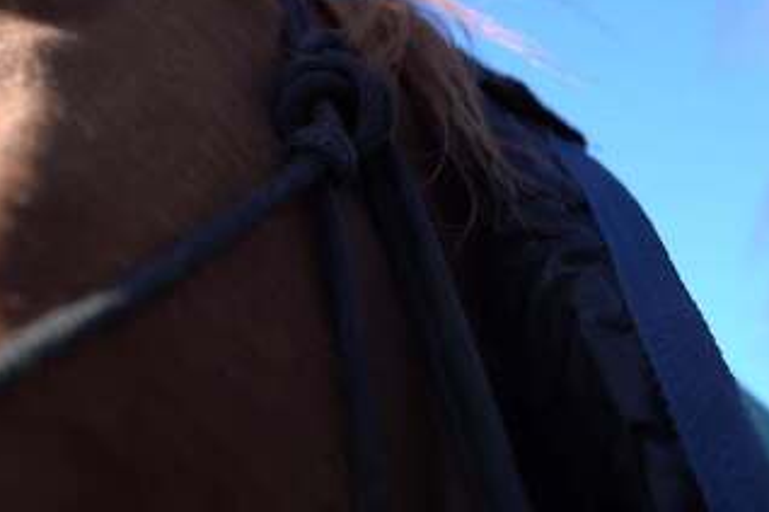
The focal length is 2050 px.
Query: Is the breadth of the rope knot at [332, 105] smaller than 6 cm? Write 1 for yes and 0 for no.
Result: 1
